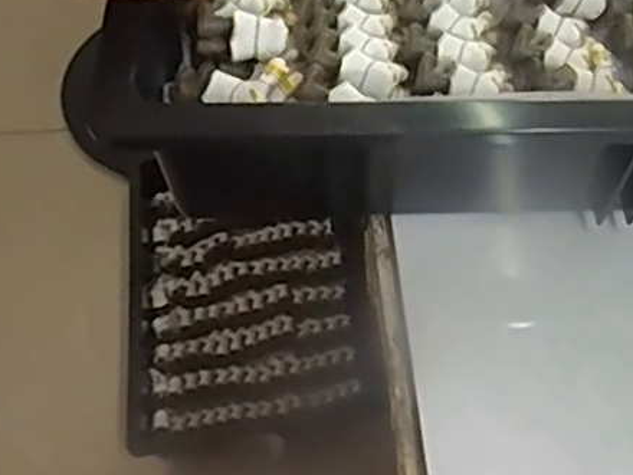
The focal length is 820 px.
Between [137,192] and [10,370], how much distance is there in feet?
1.000

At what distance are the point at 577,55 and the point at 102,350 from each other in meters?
0.959

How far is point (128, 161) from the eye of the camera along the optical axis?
1.299 m

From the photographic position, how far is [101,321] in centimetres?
121.4

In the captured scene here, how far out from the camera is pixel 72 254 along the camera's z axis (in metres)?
1.250

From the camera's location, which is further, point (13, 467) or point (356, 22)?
point (13, 467)

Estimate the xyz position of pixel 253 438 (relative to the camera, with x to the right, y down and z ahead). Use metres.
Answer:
(-0.077, 0.261, 1.125)

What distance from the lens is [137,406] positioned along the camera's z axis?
3.817 feet

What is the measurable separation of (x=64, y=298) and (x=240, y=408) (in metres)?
0.298

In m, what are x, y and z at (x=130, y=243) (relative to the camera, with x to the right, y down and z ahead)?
(-0.268, 0.007, 1.268)

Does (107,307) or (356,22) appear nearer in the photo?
(356,22)

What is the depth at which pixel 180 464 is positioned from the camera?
3.685 ft

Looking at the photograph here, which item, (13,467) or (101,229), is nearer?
(13,467)

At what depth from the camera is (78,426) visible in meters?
1.151

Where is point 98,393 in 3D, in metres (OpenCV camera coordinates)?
(-0.285, 0.206, 1.171)

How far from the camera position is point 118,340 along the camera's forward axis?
1203mm

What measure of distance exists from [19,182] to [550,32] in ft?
3.566

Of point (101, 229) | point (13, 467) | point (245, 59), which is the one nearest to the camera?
point (245, 59)

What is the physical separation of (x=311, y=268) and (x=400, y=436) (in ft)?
2.970

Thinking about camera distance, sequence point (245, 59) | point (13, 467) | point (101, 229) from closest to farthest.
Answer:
point (245, 59) → point (13, 467) → point (101, 229)

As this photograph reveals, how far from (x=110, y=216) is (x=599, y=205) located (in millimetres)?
988

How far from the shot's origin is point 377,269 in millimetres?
397

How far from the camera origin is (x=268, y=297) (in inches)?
48.86
